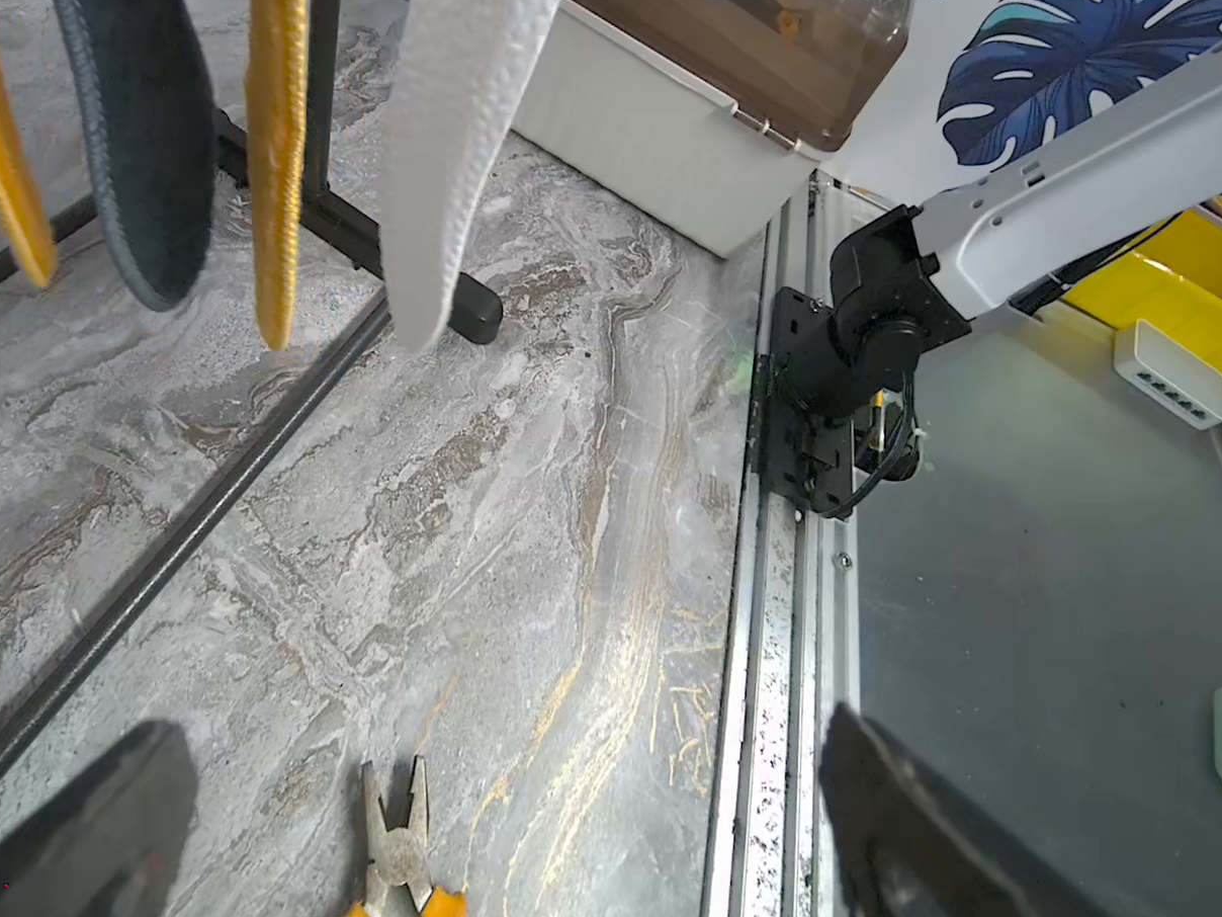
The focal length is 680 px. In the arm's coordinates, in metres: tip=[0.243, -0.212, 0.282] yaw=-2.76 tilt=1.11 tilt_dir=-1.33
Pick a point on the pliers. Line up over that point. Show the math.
Pliers: pixel (397, 864)
Where the gripper would land: (344, 853)
Error right in the picture ≈ 0.022 m
Error up in the picture ≈ -0.004 m
Picture right, in the arm's axes = (cos(yaw), sin(yaw)) = (cos(-2.76), sin(-2.76)) = (-0.928, -0.372)
Picture up, in the arm's axes = (-sin(yaw), cos(yaw)) = (0.372, -0.928)
Move = error right × picture right + error up × picture up = 0.022 × (-0.928, -0.372) + (-0.004) × (0.372, -0.928) = (-0.022, -0.004) m
Goal = tip + move = (0.243, -0.212) + (-0.022, -0.004) = (0.221, -0.216) m
Distance to move = √((-0.022)² + (-0.004)²) = 0.022 m
Lined up to begin with (within 0.02 m)? 0.022 ≥ 0.02, so no
